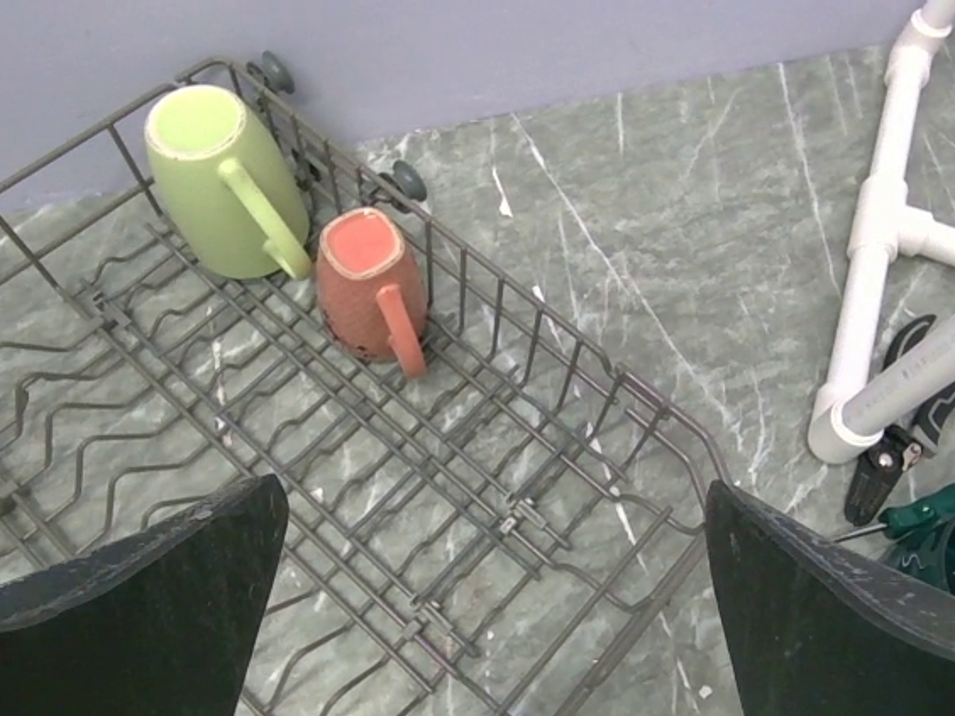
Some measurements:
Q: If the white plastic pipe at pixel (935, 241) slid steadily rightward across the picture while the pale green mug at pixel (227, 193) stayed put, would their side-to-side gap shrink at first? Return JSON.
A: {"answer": "no"}
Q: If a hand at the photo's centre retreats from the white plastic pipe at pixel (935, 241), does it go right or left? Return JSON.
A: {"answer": "left"}
